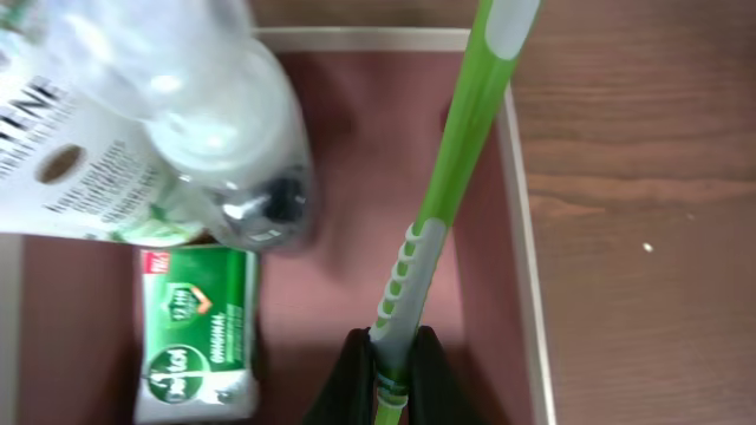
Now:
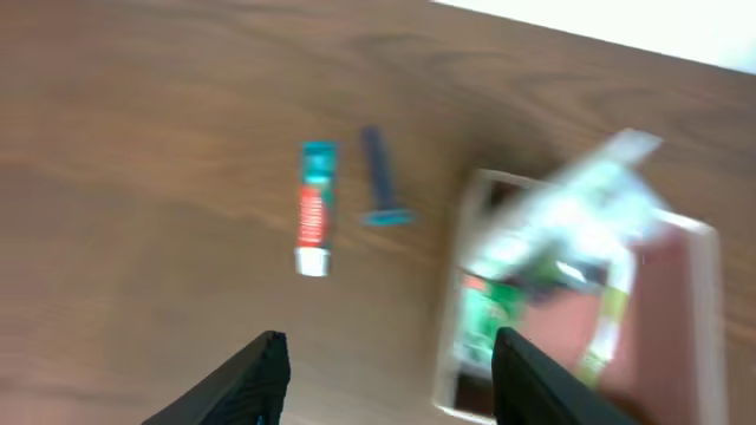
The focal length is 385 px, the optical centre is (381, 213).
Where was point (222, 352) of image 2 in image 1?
out of view
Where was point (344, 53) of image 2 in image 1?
out of view
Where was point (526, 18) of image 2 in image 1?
out of view
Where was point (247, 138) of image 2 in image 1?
out of view
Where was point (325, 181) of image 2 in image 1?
out of view
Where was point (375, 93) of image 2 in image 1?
out of view
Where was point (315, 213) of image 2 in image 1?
out of view
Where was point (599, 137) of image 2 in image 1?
out of view
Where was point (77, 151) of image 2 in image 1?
out of view
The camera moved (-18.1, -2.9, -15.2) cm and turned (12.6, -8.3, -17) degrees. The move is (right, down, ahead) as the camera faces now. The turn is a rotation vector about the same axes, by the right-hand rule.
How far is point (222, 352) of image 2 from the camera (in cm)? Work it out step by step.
Same point in image 1: out of view, so can't triangulate
Depth by eye ≈ 35.0 cm
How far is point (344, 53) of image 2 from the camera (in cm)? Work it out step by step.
Same point in image 1: out of view, so can't triangulate
Depth by eye ≈ 46.8 cm
